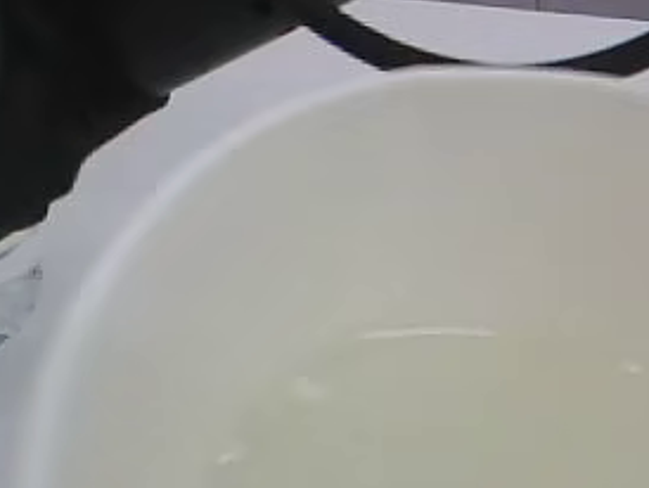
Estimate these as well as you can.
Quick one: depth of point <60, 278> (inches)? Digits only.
15
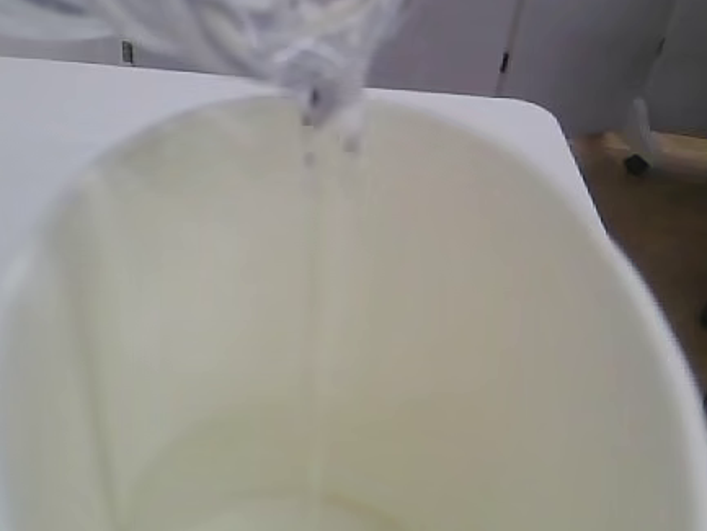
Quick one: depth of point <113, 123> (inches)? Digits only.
19
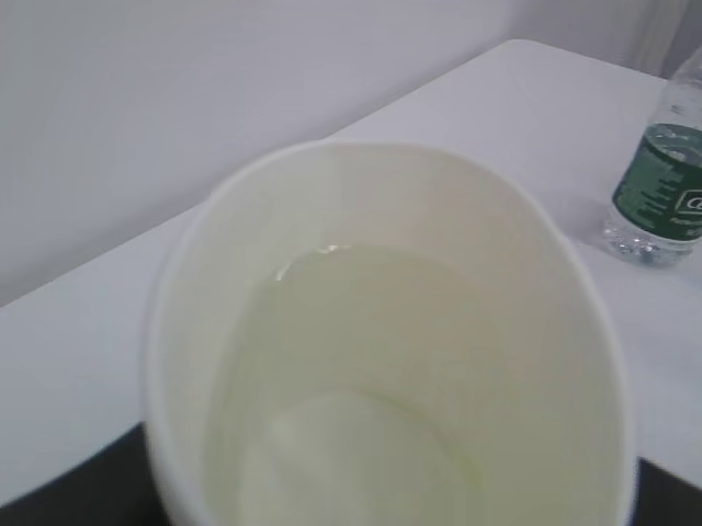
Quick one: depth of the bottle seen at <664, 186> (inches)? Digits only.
13
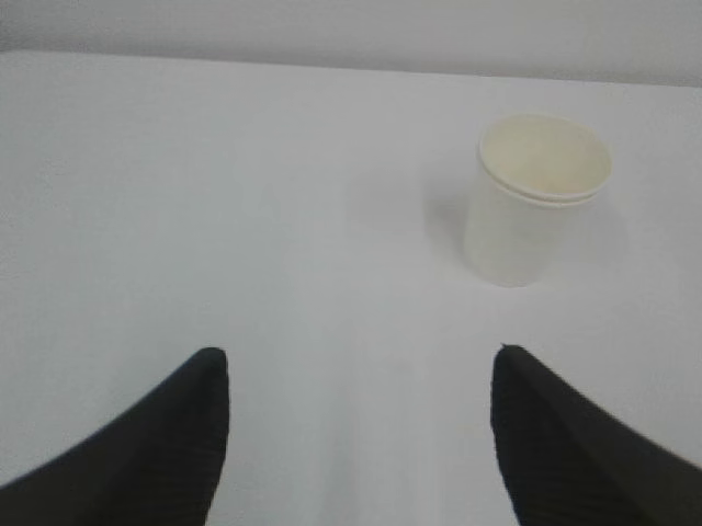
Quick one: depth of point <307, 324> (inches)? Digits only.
12
